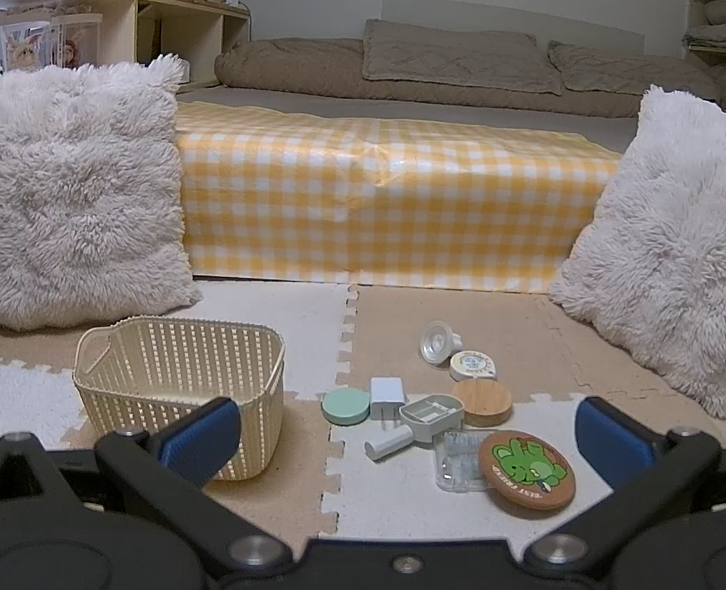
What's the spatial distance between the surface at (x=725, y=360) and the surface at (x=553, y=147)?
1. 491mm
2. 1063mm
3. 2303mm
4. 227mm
1.
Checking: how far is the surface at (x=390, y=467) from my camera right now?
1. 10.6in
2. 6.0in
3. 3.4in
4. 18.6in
4.
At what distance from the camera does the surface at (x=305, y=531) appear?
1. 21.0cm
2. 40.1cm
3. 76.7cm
2.
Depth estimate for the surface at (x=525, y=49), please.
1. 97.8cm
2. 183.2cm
2.
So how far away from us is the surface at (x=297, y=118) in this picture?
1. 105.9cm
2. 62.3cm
1.
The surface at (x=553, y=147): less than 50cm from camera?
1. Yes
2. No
2.
